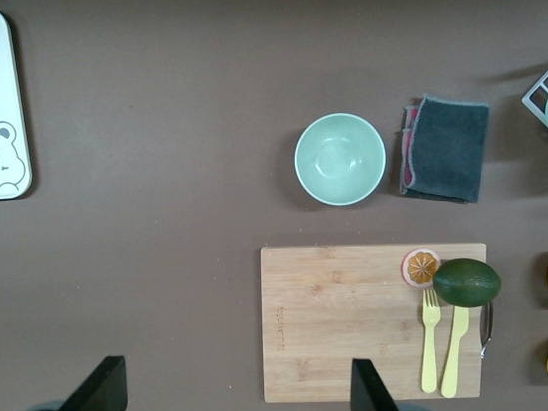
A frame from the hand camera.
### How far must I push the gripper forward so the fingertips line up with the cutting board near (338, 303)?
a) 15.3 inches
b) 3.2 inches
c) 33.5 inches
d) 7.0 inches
a

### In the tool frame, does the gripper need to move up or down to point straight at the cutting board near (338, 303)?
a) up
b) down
b

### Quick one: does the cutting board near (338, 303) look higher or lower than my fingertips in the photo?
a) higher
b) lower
a

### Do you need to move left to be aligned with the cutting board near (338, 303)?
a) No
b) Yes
a

